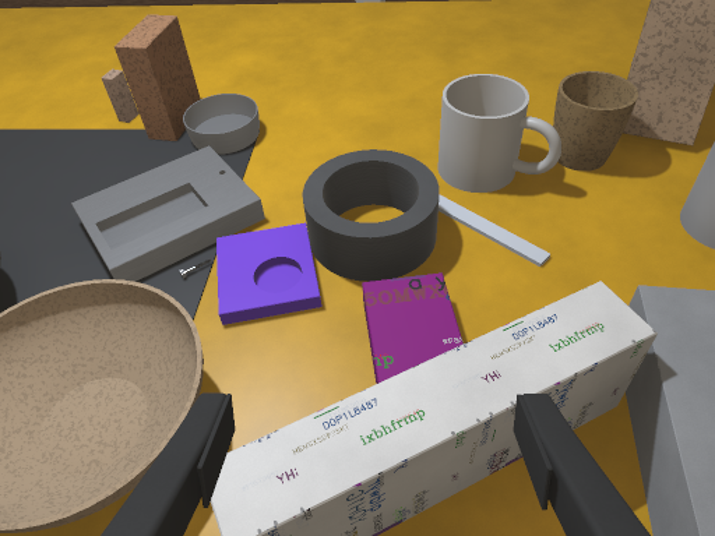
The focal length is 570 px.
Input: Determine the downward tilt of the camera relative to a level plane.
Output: Roughly 47 degrees.
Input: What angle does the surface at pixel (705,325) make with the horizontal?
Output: Roughly 0 degrees.
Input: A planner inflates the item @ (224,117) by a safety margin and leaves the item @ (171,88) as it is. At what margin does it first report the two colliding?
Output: Roughly 0.009 m.
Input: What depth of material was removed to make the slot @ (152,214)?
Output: Roughly 0.010 m.
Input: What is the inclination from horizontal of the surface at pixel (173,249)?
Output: Roughly 89 degrees.
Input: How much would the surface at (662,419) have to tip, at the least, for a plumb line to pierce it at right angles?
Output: Roughly 90 degrees.
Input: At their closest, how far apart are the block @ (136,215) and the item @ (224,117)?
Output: Roughly 0.014 m.
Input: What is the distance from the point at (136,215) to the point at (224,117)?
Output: Roughly 0.171 m.
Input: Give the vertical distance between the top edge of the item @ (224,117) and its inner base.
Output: Roughly 0.023 m.
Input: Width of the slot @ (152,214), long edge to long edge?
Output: Roughly 0.040 m.
